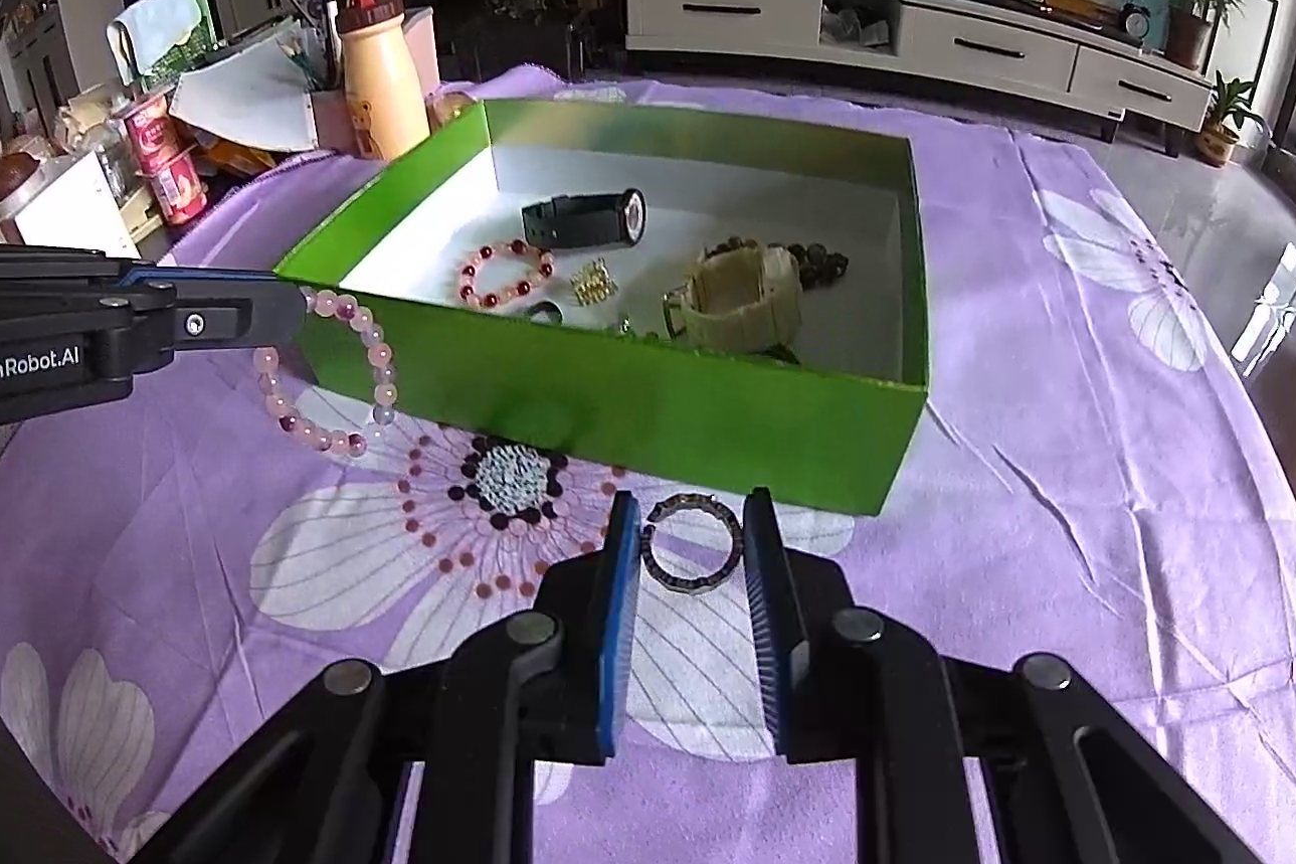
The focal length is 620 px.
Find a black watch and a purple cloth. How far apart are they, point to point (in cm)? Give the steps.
Black watch: at (602, 216), depth: about 33.8 cm
Purple cloth: at (686, 848), depth: about 14.5 cm
Offset across the image: about 23.3 cm
Depth offset = 33.8 - 14.5 = 19.3 cm
Straight-line distance = sqrt(offset across the image^2 + depth offset^2) = sqrt(23.3^2 + 19.3^2) = 30.3 cm
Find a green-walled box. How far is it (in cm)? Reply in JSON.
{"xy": [819, 429], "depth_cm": 20.6}
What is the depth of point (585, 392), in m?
0.223
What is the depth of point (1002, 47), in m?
1.610
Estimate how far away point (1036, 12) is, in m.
1.537
